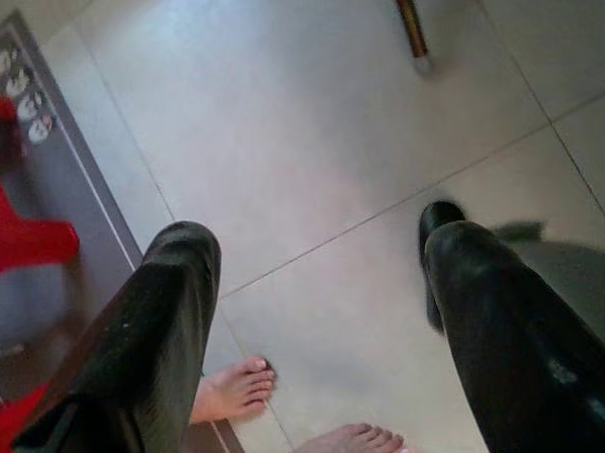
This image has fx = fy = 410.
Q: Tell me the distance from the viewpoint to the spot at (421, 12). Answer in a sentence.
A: Relative to the camera, the spot at (421, 12) sits at a depth of 23.6 inches.
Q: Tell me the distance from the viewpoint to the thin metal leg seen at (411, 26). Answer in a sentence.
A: Relative to the camera, the thin metal leg seen at (411, 26) sits at a depth of 21.5 inches.
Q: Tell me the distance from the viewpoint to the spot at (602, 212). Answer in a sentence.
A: Relative to the camera, the spot at (602, 212) sits at a depth of 22.0 inches.
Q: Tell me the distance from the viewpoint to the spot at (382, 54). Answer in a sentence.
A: Relative to the camera, the spot at (382, 54) sits at a depth of 24.2 inches.
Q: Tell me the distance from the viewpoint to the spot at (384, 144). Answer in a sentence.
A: Relative to the camera, the spot at (384, 144) sits at a depth of 24.7 inches.
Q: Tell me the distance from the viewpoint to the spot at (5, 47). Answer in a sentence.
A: Relative to the camera, the spot at (5, 47) sits at a depth of 30.5 inches.
